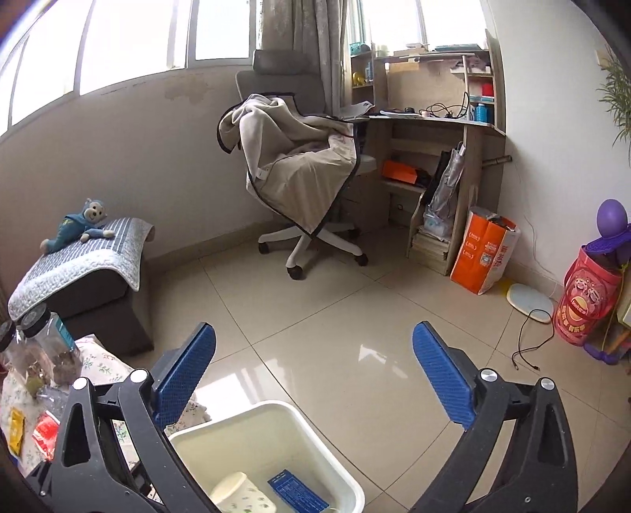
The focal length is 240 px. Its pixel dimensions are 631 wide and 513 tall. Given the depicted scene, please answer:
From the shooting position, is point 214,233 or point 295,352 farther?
point 214,233

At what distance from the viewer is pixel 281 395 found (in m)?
0.575

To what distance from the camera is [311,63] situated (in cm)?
107.6

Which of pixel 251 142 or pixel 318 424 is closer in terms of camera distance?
pixel 318 424

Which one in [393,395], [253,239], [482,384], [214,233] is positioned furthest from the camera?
[253,239]

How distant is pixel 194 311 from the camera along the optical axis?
2.853ft

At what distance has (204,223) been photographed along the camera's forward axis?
1.225 meters

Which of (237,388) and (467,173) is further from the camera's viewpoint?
(467,173)

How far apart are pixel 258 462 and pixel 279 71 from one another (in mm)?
1546

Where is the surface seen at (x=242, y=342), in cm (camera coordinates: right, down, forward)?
(-23.9, 27.6, 74.3)

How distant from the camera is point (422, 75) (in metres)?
1.047

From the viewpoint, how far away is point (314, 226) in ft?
2.838

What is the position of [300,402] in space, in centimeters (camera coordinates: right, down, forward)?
(-3.9, 37.7, 55.7)

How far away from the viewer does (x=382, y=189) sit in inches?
56.07

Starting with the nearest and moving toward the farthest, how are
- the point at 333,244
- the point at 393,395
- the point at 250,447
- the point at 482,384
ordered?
1. the point at 482,384
2. the point at 250,447
3. the point at 393,395
4. the point at 333,244

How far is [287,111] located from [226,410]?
1.035m

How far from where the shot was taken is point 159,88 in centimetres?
78.4

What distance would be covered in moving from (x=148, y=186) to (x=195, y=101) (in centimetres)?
48.7

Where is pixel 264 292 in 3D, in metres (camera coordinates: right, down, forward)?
(-0.211, 0.139, 0.983)

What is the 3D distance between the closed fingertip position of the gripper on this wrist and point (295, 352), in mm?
639

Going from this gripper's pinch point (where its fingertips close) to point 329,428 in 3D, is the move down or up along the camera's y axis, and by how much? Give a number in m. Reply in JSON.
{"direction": "down", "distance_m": 0.379}

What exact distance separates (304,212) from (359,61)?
4.332 ft

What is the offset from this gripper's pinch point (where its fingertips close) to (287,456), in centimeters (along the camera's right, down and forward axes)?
(-5.7, 35.3, 22.9)

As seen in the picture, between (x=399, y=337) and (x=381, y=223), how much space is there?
94.5cm

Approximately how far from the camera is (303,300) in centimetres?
93.1

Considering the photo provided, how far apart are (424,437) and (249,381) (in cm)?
49.5

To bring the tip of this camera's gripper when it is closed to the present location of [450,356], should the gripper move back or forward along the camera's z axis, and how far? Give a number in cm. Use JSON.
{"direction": "back", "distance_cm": 5.1}
